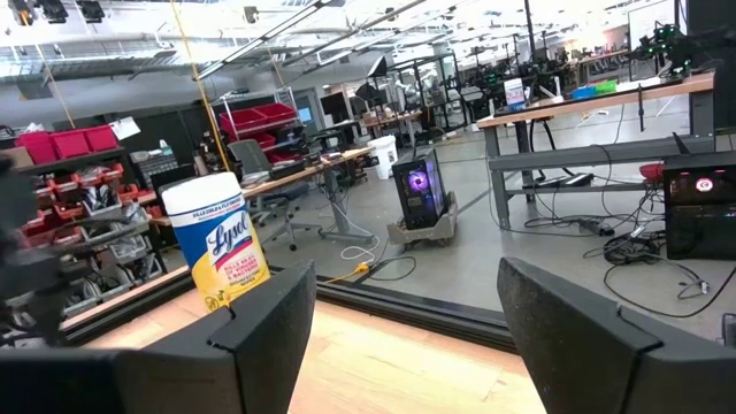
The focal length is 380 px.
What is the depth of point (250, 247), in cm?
54.3
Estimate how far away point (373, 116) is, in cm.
462.5
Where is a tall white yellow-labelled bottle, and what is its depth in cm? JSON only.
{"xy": [205, 205], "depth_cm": 50.3}
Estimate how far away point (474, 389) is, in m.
0.319
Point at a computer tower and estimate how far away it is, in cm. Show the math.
Location: (418, 177)
Edge pixels: (413, 158), (429, 227)
Span in pixels = sqrt((429 - 413)**2 + (227 - 158)**2) = 71 px
True span ~ 48.6 cm
Depth = focal length * true span / span in pixels = 380 * 48.6 / 71 = 260.1 cm
